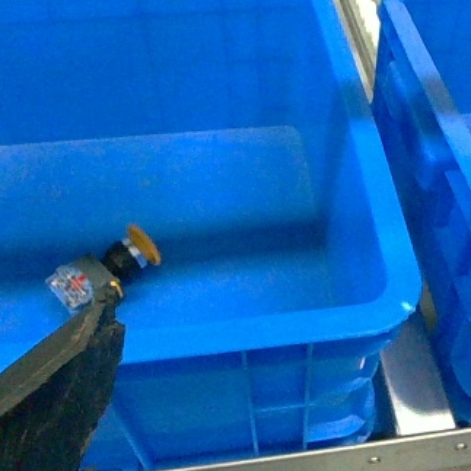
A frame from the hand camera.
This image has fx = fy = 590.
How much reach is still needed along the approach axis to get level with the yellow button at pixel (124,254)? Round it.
27 centimetres more.

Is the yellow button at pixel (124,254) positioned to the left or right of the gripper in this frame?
From what I can see, left.

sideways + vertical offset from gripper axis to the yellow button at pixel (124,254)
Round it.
Move the gripper 15 centimetres left and 19 centimetres down.

